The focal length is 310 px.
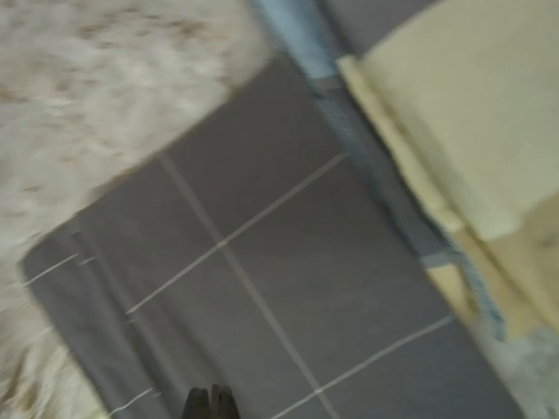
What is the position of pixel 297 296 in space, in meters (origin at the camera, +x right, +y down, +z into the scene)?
(0.009, 0.047, 0.182)

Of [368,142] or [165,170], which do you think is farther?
[368,142]

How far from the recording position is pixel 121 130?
0.189 metres

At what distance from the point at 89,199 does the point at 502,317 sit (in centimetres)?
26.1

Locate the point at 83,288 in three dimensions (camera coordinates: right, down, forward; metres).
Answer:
(-0.127, 0.047, 0.175)

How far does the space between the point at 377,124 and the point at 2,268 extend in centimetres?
25.7

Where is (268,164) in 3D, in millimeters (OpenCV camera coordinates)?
(-8, -24, 186)

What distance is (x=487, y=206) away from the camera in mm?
185

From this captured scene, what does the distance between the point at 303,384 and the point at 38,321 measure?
180 mm

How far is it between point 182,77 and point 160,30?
33mm

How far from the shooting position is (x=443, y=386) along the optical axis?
0.628ft

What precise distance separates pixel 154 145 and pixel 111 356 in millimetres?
132

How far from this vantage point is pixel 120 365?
0.175 metres

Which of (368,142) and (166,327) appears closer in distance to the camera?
(166,327)

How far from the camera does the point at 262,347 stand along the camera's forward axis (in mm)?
179

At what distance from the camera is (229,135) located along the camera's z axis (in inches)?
7.21

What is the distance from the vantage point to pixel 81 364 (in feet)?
0.587

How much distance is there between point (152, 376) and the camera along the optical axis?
0.565 feet

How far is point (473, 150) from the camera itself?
184 millimetres

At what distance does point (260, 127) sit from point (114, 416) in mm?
198
